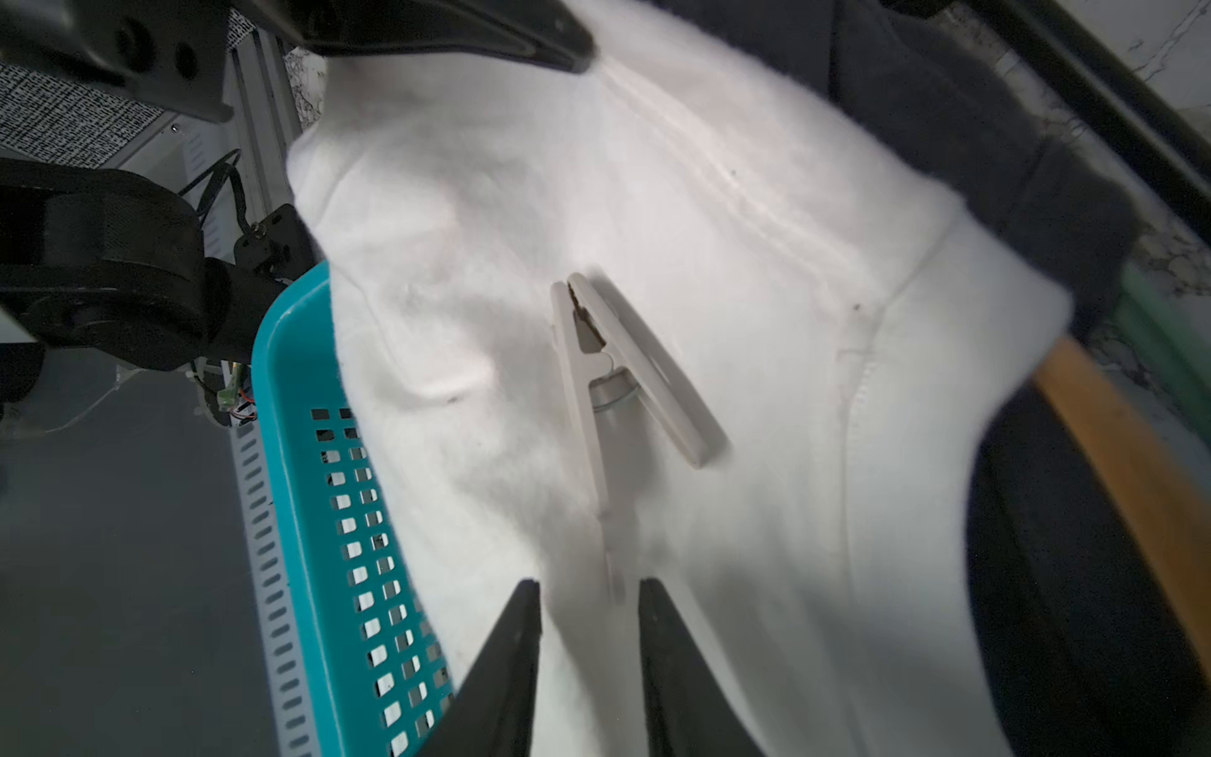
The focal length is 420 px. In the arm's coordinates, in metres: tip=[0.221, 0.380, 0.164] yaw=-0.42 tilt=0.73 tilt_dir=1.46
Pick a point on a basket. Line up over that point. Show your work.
Basket: pixel (289, 393)
Going straight down, the gripper lands at: (605, 595)
Offset right in the image: about -0.161 m
Offset up in the image: about 0.062 m
Image right, in the arm's axes = (cos(yaw), sin(yaw)) = (cos(-0.42), sin(-0.42)) = (0.913, -0.408)
Image up, in the arm's axes = (-sin(yaw), cos(yaw)) = (0.408, 0.913)
Move = offset right * image right + offset up * image up = -0.161 * (0.913, -0.408) + 0.062 * (0.408, 0.913) = (-0.122, 0.122) m
Target = tip + move = (0.221, 0.380) + (-0.122, 0.122) = (0.099, 0.502) m
Length of the move = sqrt((-0.122)^2 + 0.122^2) = 0.173 m
Lined up before moving (within 0.02 m)? 0.173 >= 0.02, so no
